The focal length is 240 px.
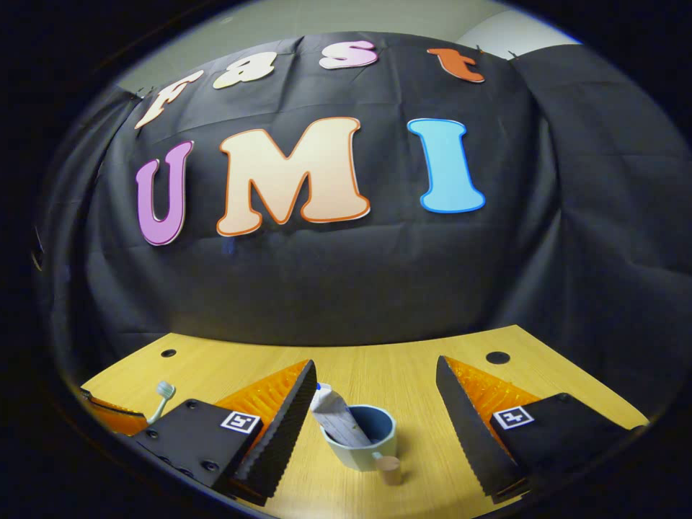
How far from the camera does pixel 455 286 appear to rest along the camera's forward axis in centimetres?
51.9

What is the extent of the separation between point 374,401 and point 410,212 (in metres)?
0.45

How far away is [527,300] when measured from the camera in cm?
51.5

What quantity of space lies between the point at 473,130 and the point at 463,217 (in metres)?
0.31

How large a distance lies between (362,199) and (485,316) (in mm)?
479

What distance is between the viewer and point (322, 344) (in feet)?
1.79

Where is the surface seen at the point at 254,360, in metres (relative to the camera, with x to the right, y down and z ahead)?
(-0.227, 0.265, 0.469)

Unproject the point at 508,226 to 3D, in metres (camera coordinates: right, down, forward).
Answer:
(0.428, -0.104, 0.497)

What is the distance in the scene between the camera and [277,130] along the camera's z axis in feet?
1.66

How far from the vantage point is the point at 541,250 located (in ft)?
1.64

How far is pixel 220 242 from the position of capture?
53.0 centimetres

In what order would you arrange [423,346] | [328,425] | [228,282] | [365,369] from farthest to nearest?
[228,282]
[423,346]
[365,369]
[328,425]

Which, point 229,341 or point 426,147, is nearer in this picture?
point 426,147

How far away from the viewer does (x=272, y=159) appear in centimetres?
50.7

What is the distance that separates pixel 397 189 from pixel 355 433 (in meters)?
0.53

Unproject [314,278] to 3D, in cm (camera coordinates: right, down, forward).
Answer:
(-7.4, 5.0, 53.1)

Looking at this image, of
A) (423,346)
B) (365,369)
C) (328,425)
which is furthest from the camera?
(423,346)

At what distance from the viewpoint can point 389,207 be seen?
0.51 meters

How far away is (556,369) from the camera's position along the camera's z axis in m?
0.24

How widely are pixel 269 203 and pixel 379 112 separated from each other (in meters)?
0.40

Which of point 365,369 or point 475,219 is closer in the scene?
point 365,369

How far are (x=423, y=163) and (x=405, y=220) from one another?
6.92 inches
